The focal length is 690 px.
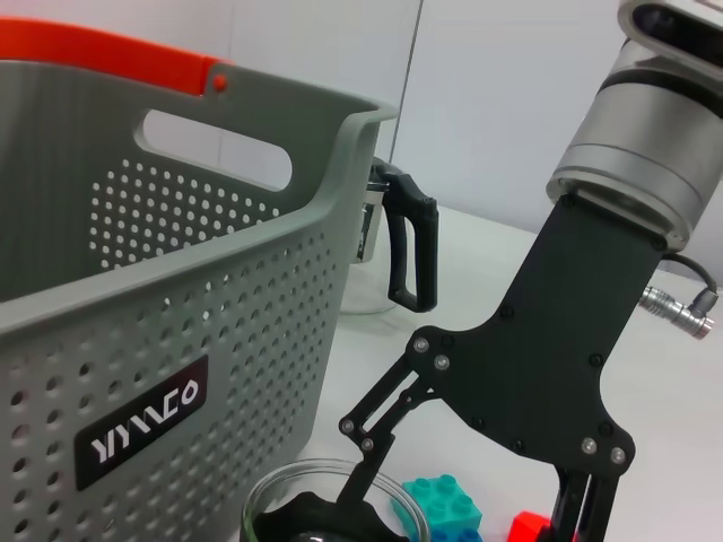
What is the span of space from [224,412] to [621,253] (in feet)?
0.516

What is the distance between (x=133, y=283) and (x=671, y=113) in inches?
7.01

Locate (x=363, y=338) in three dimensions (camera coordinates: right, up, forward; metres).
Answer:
(0.007, -0.050, 0.544)

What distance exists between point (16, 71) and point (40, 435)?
30.5 centimetres

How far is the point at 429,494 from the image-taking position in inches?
14.26

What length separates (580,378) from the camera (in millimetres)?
240

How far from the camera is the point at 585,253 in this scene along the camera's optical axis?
9.41 inches

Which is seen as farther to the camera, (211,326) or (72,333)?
(211,326)

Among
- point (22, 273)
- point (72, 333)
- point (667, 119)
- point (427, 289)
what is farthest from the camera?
point (427, 289)

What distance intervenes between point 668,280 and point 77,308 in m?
0.799

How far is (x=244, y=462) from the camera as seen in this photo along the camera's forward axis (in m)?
0.300

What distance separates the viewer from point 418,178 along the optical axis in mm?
994

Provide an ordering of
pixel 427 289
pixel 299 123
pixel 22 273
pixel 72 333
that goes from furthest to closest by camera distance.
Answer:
pixel 427 289 → pixel 22 273 → pixel 299 123 → pixel 72 333

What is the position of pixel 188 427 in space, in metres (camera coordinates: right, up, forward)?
(-0.059, -0.054, 0.246)

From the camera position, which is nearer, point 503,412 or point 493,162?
point 503,412

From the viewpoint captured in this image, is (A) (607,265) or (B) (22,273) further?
(B) (22,273)

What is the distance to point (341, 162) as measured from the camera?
0.934ft

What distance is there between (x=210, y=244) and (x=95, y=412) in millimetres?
61

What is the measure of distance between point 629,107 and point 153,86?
286 millimetres

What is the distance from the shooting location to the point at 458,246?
0.816m

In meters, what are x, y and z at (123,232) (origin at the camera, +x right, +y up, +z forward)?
(-0.150, 0.028, 0.449)

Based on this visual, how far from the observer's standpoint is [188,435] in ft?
0.812

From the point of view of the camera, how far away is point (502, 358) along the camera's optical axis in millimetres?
246
